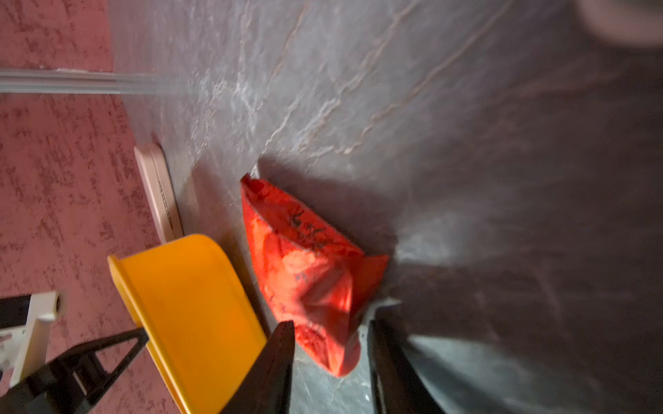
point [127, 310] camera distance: 57.1 centimeters.
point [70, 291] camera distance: 51.7 centimeters.
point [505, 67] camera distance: 4.8 centimeters.
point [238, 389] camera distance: 6.3 centimeters.
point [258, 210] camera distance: 10.2 centimeters.
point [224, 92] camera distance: 14.7 centimeters.
